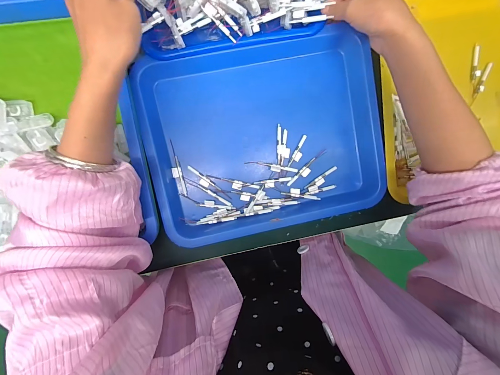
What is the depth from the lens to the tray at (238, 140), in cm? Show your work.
Opposite edges: (139, 132), (381, 132)
True size parallel to the image plane ≈ 36.6 cm
Size in the image = 381 - 139 = 242 px
Focal length ≈ 240 px
Depth = focal length × true size / size in the image = 240 × 36.6 / 242 = 36.3 cm
